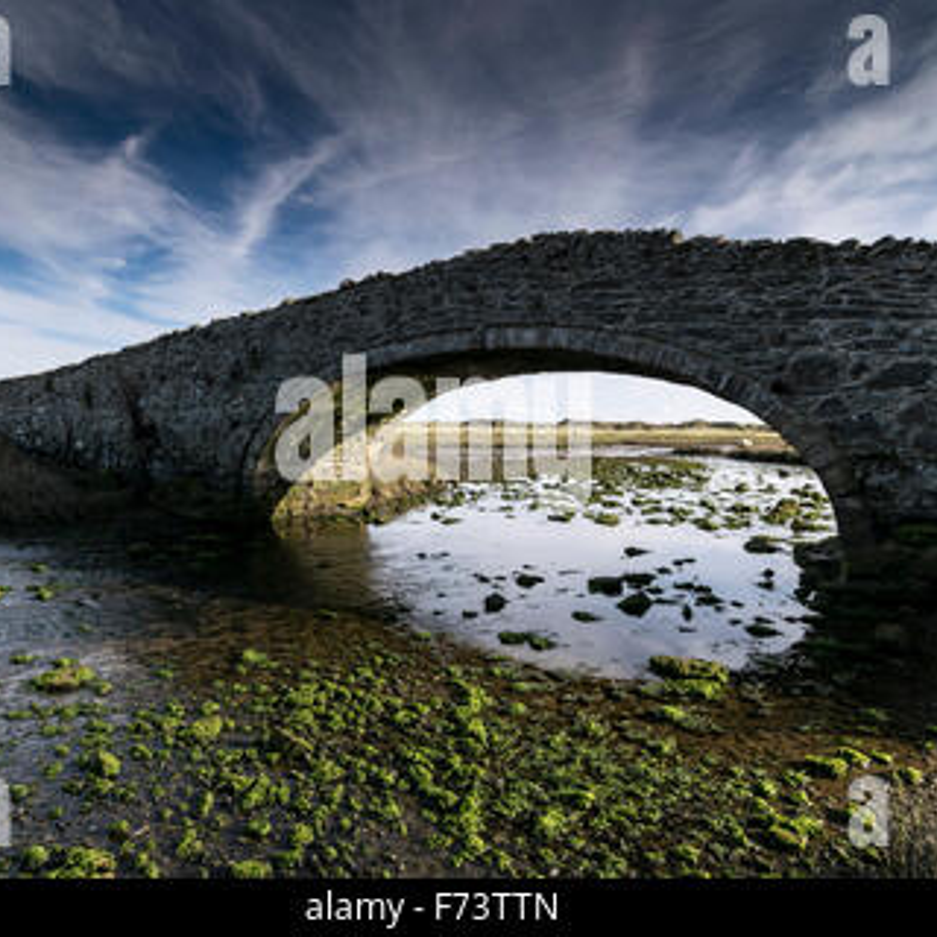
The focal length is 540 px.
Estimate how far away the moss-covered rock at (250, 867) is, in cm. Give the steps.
Opposite edges: (229, 869), (272, 869)
Physical span ≈ 22.2 cm
Span in the image = 272 − 229 = 43 px
Depth = focal length × physical span / span in the image = 540 × 22.2 / 43 = 278.8 cm
